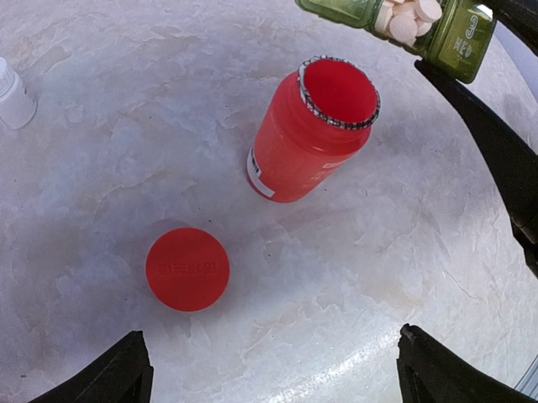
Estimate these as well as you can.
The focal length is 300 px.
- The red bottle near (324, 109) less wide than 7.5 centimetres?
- yep
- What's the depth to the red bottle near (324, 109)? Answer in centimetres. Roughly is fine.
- It's roughly 12 centimetres from the lens.
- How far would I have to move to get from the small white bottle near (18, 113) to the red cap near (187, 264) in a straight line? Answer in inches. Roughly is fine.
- They're about 7 inches apart.
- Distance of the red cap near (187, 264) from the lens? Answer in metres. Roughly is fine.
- It's about 0.17 metres away.
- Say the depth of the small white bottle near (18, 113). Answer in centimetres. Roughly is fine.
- That's 16 centimetres.
